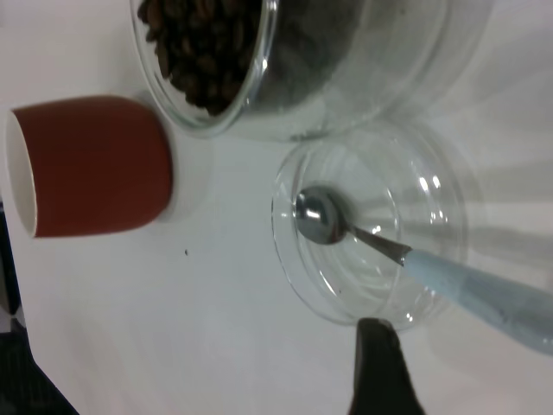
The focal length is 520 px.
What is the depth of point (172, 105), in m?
0.180
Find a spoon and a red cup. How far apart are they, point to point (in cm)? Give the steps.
Spoon: pixel (317, 224), depth ≈ 23.9 cm
Red cup: pixel (91, 172), depth ≈ 32.0 cm
Offset in the image plane ≈ 13.3 cm
Depth offset = 32.0 - 23.9 = 8.1 cm
Distance = √(offset in the image plane² + depth offset²) = √(13.3² + 8.1²) = 15.6 cm
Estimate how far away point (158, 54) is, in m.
0.178
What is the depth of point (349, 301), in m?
0.241
